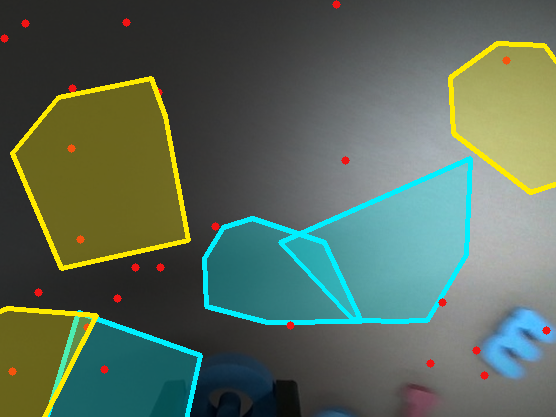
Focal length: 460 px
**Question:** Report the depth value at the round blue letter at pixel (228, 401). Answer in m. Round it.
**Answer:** 0.15

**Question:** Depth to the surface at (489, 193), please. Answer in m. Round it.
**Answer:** 0.25

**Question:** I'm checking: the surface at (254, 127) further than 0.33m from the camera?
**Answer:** No.

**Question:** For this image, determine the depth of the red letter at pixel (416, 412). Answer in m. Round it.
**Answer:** 0.26

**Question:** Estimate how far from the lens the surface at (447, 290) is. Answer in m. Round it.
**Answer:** 0.25

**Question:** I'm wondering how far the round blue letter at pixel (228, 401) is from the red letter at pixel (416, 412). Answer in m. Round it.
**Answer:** 0.15

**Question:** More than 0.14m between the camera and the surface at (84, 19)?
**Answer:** Yes.

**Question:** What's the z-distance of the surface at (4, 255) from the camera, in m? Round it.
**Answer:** 0.26

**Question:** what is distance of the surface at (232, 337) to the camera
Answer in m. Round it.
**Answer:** 0.26

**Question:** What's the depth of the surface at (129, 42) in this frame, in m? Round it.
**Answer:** 0.25

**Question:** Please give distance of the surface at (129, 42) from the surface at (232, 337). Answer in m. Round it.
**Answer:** 0.18

